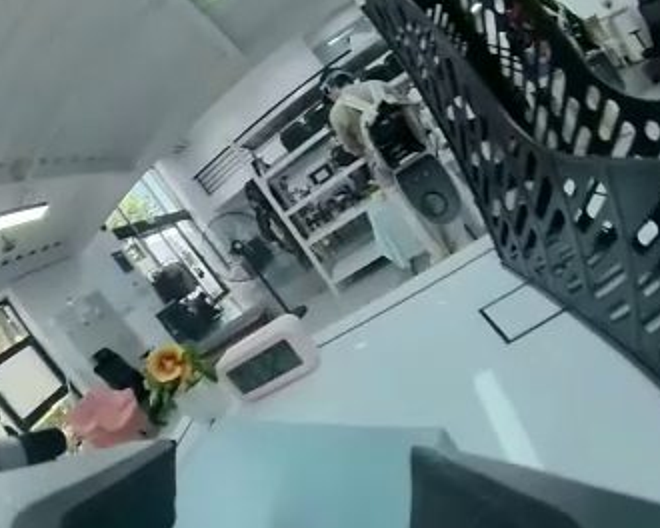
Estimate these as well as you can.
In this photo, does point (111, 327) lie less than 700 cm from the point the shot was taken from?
Yes.

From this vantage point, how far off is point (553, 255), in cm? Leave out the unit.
20.3

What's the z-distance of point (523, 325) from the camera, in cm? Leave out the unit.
22.9

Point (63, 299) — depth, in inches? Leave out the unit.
127.1

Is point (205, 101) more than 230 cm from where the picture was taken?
Yes.

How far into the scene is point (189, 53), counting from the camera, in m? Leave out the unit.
2.480

